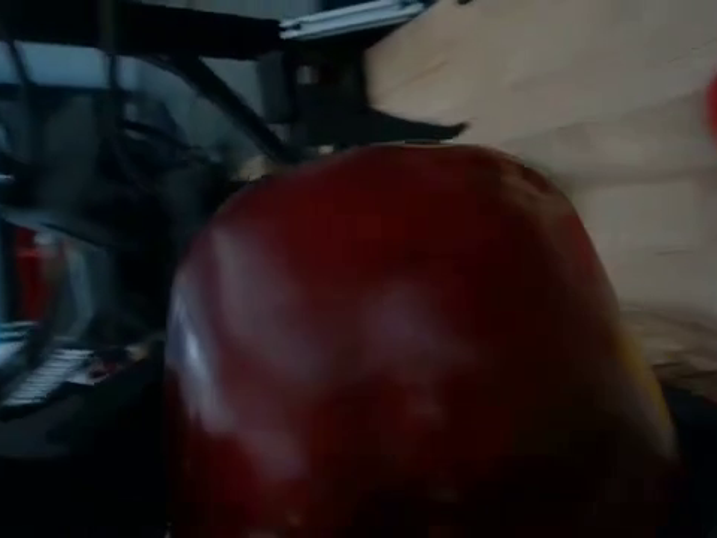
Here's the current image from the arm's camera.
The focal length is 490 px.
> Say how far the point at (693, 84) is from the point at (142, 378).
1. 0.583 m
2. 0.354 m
2
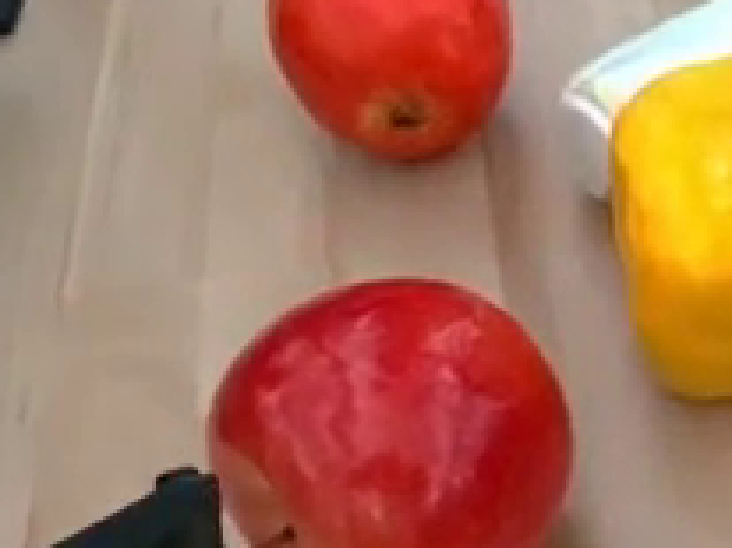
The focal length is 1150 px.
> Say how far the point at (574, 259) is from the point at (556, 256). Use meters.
0.006 m
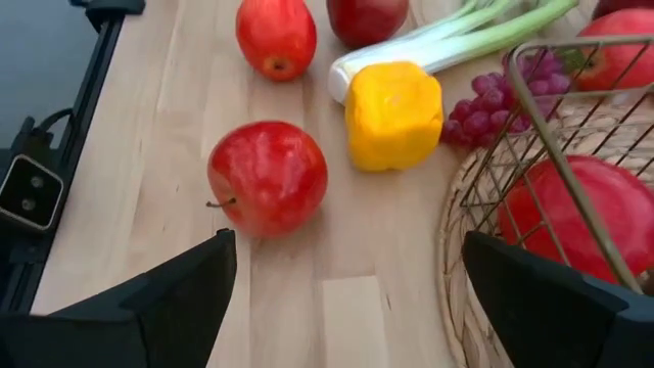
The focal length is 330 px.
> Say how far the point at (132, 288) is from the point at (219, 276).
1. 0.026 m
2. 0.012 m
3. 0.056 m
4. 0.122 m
1
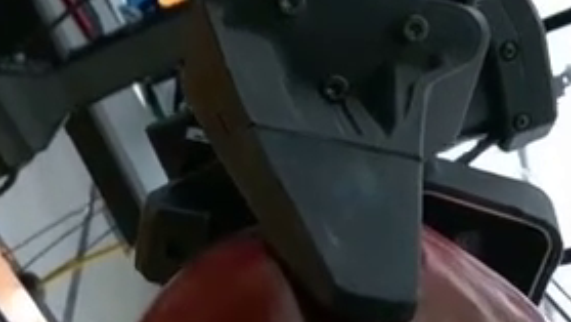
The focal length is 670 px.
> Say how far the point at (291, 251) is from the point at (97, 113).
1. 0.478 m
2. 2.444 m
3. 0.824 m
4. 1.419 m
3
